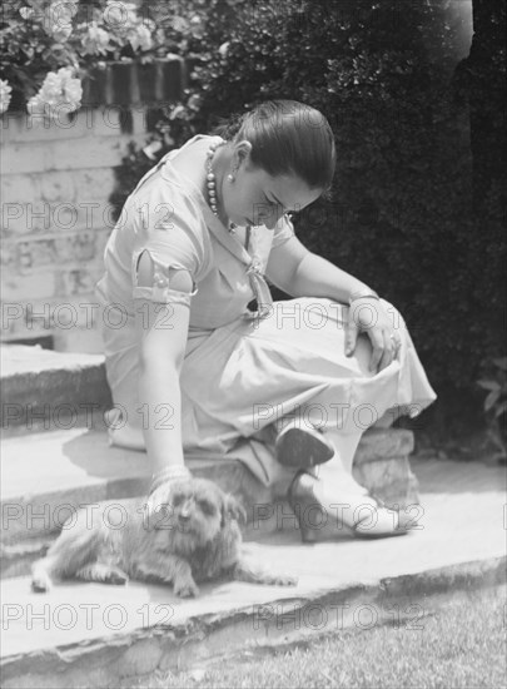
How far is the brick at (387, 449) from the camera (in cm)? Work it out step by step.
Edge pixels: (355, 453), (414, 442)
True size ≈ 22.0 cm
Size in pixels = √((414 − 355)² + (453 − 442)²) = 60 px
Focal length ≈ 1450 px
Depth = focal length × true size / size in pixels = 1450 × 22.0 / 60 = 531.7 cm
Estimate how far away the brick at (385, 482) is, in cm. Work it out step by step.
Edge pixels: (355, 478), (416, 478)
True size ≈ 22.6 cm
Size in pixels = 416 − 355 = 61 px
Depth = focal length × true size / size in pixels = 1450 × 22.6 / 61 = 537.2 cm
